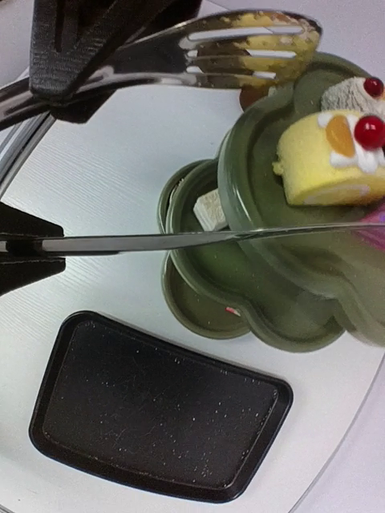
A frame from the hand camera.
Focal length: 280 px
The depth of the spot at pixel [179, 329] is 36.1 cm.
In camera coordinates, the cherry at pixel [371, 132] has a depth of 8.5 cm.
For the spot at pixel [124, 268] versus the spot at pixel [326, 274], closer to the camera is the spot at pixel [326, 274].
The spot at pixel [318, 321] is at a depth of 24.4 cm.
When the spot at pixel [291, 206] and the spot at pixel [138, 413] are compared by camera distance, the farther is the spot at pixel [138, 413].
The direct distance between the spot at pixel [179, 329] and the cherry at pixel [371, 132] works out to 32.7 cm.
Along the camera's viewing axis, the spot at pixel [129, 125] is 38.2 cm out.
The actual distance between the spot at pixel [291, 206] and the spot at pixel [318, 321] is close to 16.4 cm.
